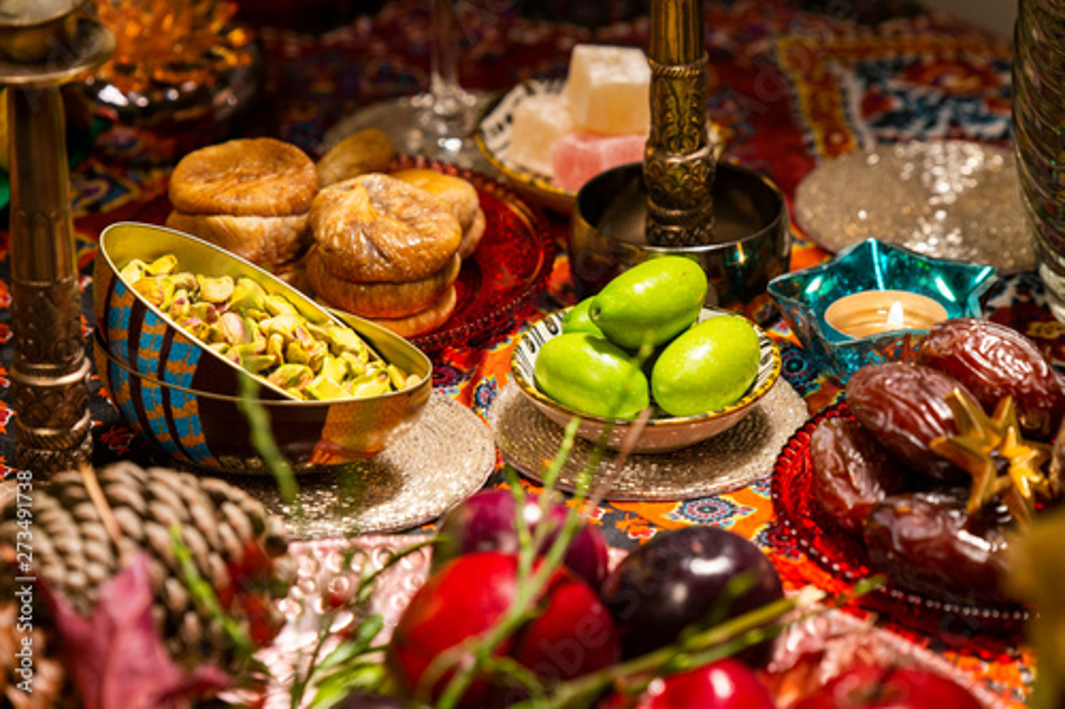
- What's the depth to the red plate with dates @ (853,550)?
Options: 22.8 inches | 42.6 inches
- 22.8 inches
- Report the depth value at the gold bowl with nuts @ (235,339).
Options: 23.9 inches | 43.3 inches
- 23.9 inches
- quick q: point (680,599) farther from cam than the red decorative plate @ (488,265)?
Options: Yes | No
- No
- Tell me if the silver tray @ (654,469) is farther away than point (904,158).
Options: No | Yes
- No
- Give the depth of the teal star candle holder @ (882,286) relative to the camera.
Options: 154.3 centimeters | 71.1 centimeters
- 71.1 centimeters
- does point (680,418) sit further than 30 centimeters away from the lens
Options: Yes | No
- Yes
